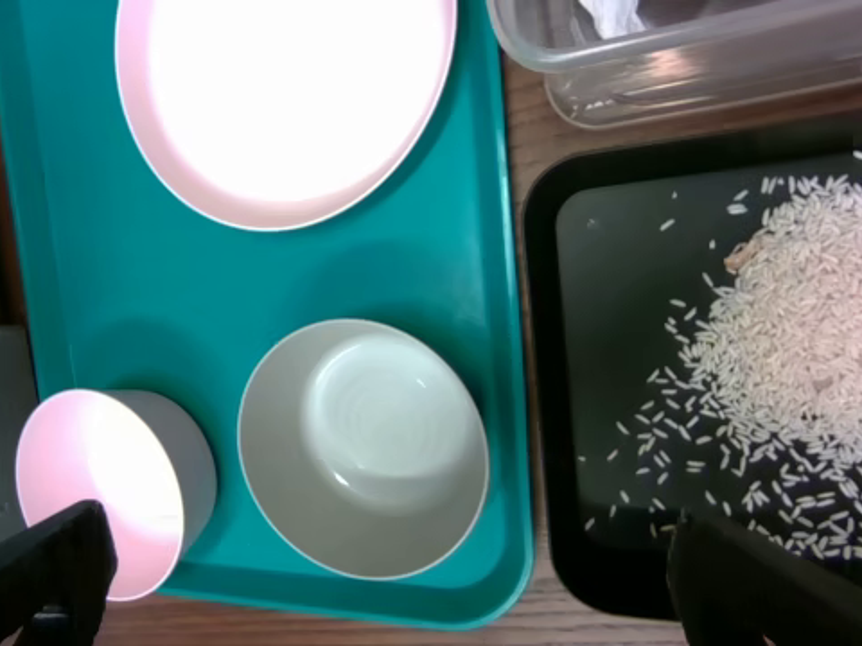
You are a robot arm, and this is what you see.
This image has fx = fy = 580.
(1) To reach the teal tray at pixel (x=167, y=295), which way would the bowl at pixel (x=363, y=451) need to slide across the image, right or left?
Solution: Left.
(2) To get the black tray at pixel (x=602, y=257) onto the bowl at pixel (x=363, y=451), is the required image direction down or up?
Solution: Down.
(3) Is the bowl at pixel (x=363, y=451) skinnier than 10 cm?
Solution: No.
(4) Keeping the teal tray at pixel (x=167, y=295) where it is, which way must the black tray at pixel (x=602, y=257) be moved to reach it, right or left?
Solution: Left.
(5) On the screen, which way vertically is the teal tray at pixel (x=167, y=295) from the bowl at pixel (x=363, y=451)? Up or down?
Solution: Up.
